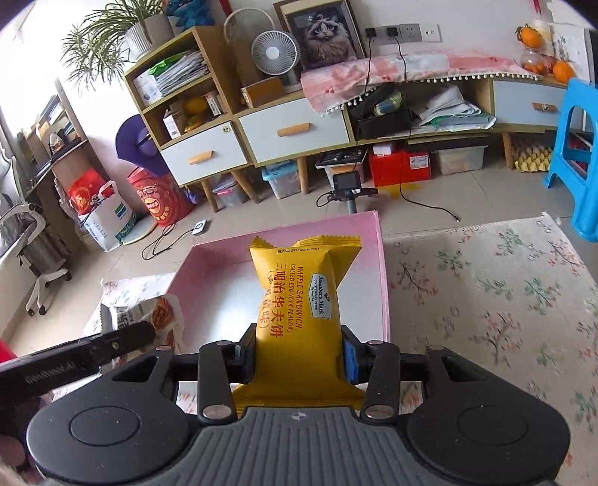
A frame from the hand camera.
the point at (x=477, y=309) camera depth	220 millimeters
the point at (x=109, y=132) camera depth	1241 millimeters
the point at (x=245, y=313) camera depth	309 millimeters
